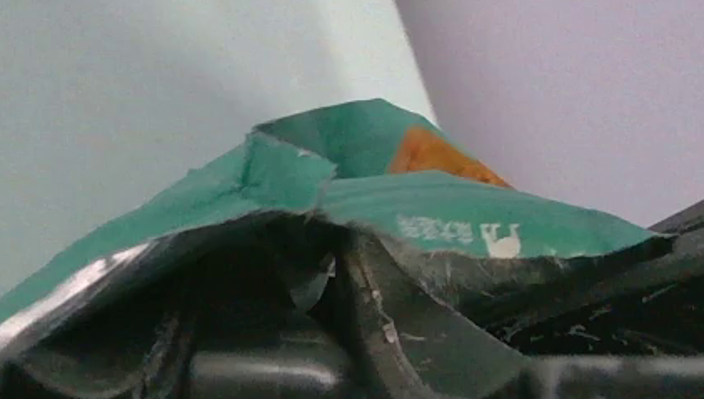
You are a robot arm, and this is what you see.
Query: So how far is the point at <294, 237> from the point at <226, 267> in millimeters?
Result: Roughly 11 mm
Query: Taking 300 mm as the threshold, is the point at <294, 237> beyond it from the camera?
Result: Nope
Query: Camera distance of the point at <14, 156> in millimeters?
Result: Roughly 318 mm
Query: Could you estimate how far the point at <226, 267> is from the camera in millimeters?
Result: Roughly 109 mm
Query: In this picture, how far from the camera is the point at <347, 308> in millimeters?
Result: Roughly 102 mm
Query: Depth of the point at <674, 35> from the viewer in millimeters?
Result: Roughly 612 mm
